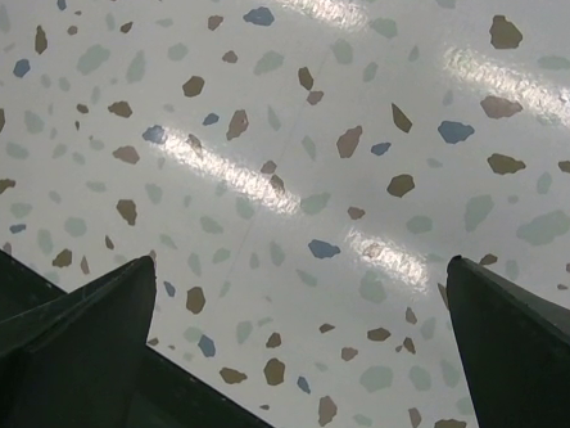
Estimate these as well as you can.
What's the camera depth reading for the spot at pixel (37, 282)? About 38.2 cm.
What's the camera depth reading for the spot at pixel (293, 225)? About 31.2 cm.
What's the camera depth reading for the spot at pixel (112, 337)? About 11.7 cm.
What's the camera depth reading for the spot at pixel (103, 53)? About 34.3 cm.
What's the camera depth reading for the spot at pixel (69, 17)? About 34.8 cm.
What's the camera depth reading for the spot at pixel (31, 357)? About 8.3 cm.
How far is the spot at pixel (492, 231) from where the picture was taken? About 27.4 cm.
